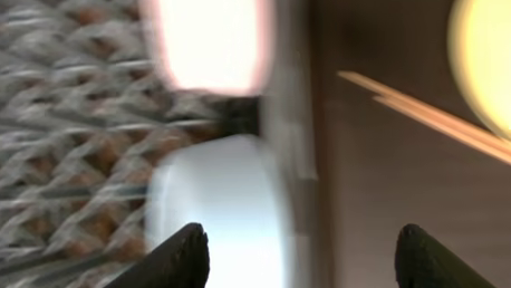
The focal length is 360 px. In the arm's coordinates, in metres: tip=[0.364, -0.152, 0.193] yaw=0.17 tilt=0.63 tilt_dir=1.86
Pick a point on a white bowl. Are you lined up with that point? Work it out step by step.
White bowl: at (221, 211)
Where the gripper would land if lowered vertically: (314, 202)
Error right in the image: about -0.043 m
Error up in the image: about 0.000 m
Image right, in the arm's axes = (cos(yaw), sin(yaw)) = (cos(0.17), sin(0.17)) = (0.986, 0.169)
Image up, in the arm's axes = (-sin(yaw), cos(yaw)) = (-0.169, 0.986)
Move = error right * image right + error up * image up = -0.043 * (0.986, 0.169) + 0.000 * (-0.169, 0.986) = (-0.042, -0.007) m
Goal = tip + move = (0.364, -0.152) + (-0.042, -0.007) = (0.322, -0.159) m
Length of the move = sqrt((-0.042)^2 + (-0.007)^2) = 0.043 m
Lined up (within 0.02 m)? 0.043 >= 0.02, so no
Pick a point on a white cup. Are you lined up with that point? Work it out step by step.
White cup: at (205, 6)
Where the gripper would land if lowered vertically: (314, 202)
Error right in the image: about -0.055 m
Error up in the image: about 0.107 m
Image right, in the arm's axes = (cos(yaw), sin(yaw)) = (cos(0.17), sin(0.17)) = (0.986, 0.169)
Image up, in the arm's axes = (-sin(yaw), cos(yaw)) = (-0.169, 0.986)
Move = error right * image right + error up * image up = -0.055 * (0.986, 0.169) + 0.107 * (-0.169, 0.986) = (-0.072, 0.096) m
Goal = tip + move = (0.364, -0.152) + (-0.072, 0.096) = (0.292, -0.056) m
Length of the move = sqrt((-0.072)^2 + 0.096^2) = 0.120 m
Lined up (within 0.02 m)? 0.120 >= 0.02, so no
